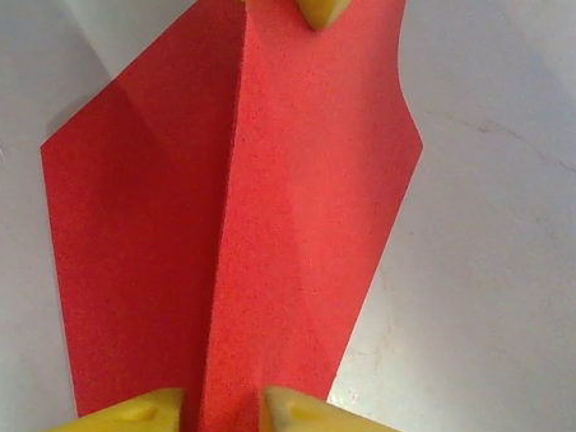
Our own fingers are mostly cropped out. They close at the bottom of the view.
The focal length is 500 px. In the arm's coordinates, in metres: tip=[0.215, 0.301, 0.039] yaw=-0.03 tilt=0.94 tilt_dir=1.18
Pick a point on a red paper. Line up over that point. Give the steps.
Red paper: pixel (187, 244)
Where the gripper would land: (225, 413)
Offset right in the image ≈ 0.000 m
Offset up in the image ≈ 0.042 m
Image right, in the arm's axes = (cos(yaw), sin(yaw)) = (cos(-0.03), sin(-0.03)) = (1.000, -0.030)
Image up, in the arm's axes = (-sin(yaw), cos(yaw)) = (0.030, 1.000)
Move = offset right × image right + offset up × image up = 0.000 × (1.000, -0.030) + 0.042 × (0.030, 1.000) = (0.001, 0.042) m
Goal = tip + move = (0.215, 0.301) + (0.001, 0.042) = (0.216, 0.343) m
Length of the move = √(0.001² + 0.042²) = 0.042 m
Lined up before moving (within 0.02 m)? 0.042 ≥ 0.02, so no
